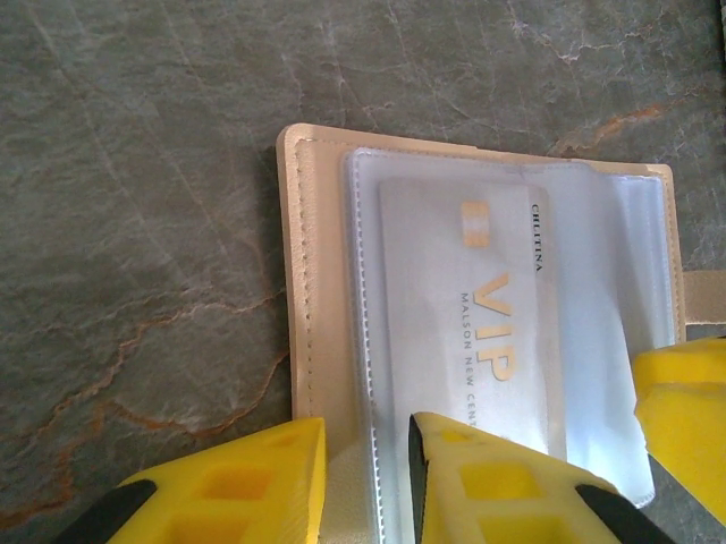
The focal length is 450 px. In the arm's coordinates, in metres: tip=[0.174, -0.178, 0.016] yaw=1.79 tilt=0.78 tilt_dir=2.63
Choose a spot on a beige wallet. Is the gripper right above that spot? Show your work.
Beige wallet: at (312, 282)
Spot straight below the gripper: (361, 437)
Error right in the image ≈ -0.011 m
Error up in the image ≈ 0.032 m
Image right, in the arm's axes = (cos(yaw), sin(yaw)) = (cos(1.79), sin(1.79)) = (-0.217, 0.976)
Image up, in the arm's axes = (-sin(yaw), cos(yaw)) = (-0.976, -0.217)
Move = error right * image right + error up * image up = -0.011 * (-0.217, 0.976) + 0.032 * (-0.976, -0.217) = (-0.029, -0.018) m
Target = tip + move = (0.174, -0.178) + (-0.029, -0.018) = (0.145, -0.196) m
Distance to move = sqrt((-0.029)^2 + (-0.018)^2) = 0.034 m
Lined up (within 0.02 m)? 0.034 >= 0.02, so no
